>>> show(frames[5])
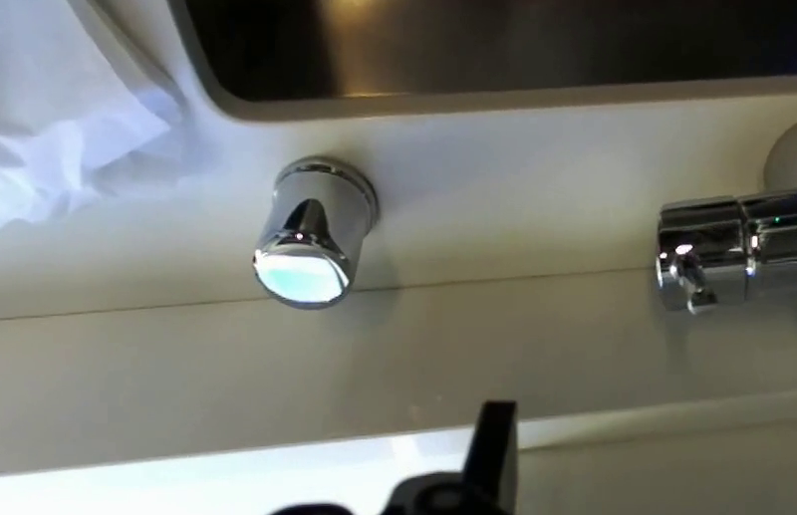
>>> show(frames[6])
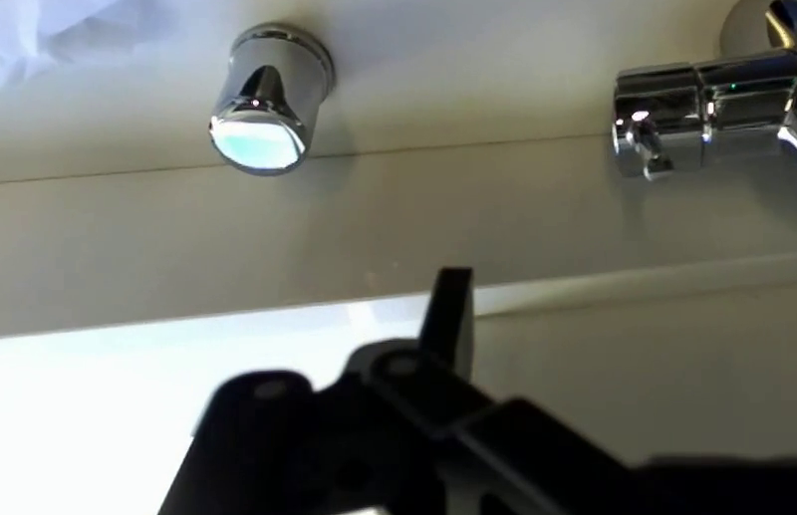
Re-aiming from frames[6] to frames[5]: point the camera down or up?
up

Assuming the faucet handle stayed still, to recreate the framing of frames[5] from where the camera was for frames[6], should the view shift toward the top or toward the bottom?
toward the top

